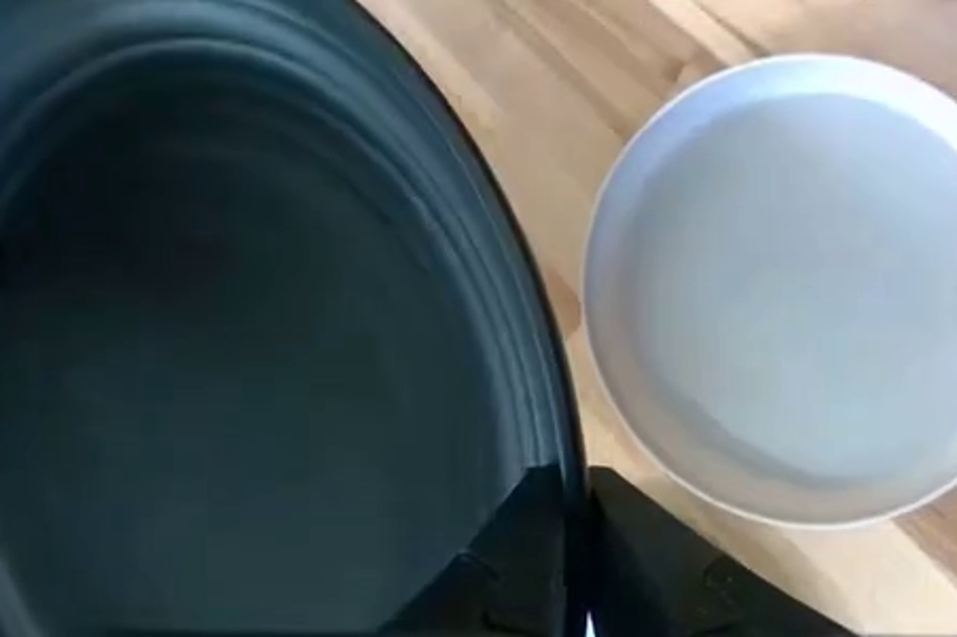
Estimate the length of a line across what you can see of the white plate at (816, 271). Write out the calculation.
True size ≈ 18.8 cm
Edge pixels: (817, 56), (817, 525)
Size in pixels = 525 − 56 = 469 px
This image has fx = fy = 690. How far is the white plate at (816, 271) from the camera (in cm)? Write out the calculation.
Depth = focal length × true size ÷ size in pixels = 690 × 18.8 ÷ 469 = 27.7 cm
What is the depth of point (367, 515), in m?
0.141
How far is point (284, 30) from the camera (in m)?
0.114
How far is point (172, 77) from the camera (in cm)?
13.6
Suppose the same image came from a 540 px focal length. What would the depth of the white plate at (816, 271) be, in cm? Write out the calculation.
Depth = focal length × true size ÷ size in pixels = 540 × 18.8 ÷ 469 = 21.6 cm
